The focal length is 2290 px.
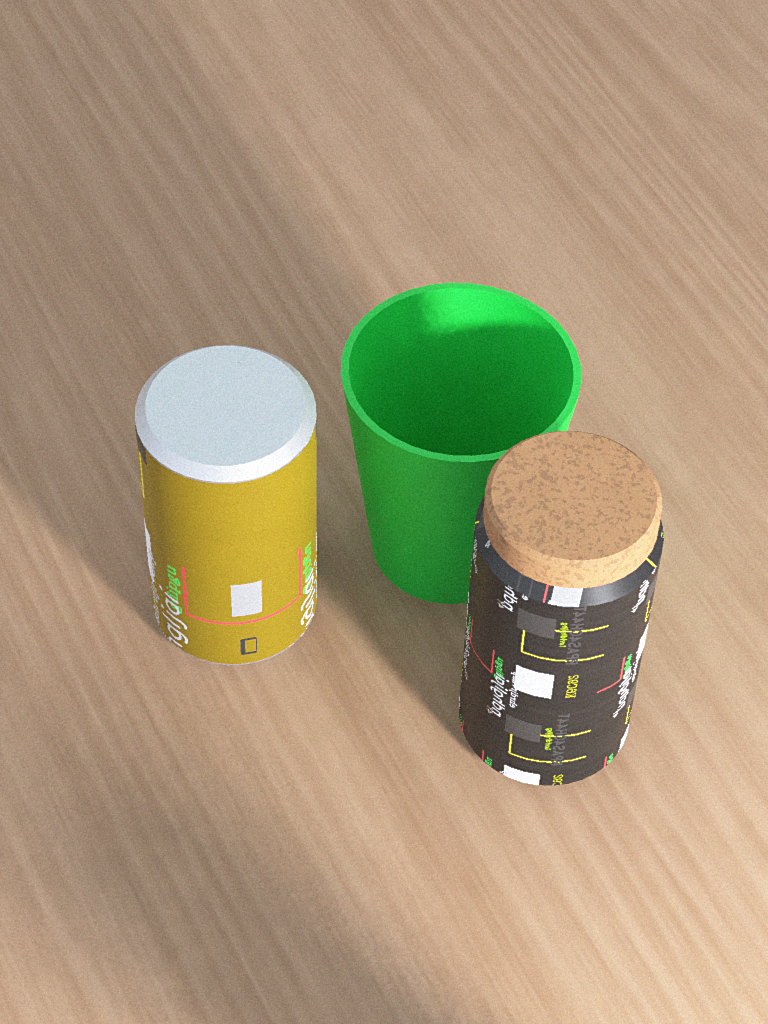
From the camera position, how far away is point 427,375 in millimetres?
920

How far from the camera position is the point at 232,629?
883 mm

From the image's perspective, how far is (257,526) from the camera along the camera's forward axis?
0.837 meters

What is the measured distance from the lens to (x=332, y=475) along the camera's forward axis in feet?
3.178

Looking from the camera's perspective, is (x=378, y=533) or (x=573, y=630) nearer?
(x=573, y=630)

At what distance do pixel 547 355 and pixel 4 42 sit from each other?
15.47 inches

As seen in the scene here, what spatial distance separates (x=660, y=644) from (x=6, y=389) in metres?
0.304

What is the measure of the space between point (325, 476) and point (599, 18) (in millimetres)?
330

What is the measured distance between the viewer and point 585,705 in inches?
32.62

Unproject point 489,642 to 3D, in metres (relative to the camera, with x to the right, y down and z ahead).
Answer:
(0.038, 0.047, 0.818)

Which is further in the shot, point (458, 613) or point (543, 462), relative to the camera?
point (458, 613)

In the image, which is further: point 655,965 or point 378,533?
point 378,533

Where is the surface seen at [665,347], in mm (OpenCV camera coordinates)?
(125, -73, 1019)

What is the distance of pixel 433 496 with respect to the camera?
2.820ft

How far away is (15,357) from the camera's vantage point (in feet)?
3.302

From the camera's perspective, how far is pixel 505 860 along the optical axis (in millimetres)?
855

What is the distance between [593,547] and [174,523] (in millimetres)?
164
